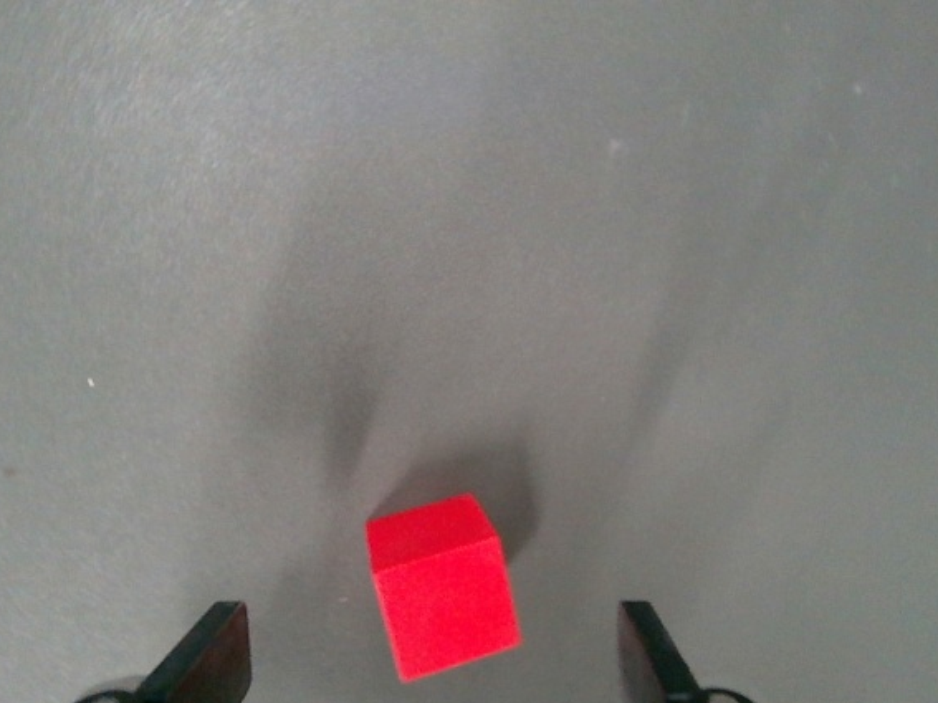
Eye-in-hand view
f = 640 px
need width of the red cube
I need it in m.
About 0.035 meters.

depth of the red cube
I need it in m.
About 0.169 meters.

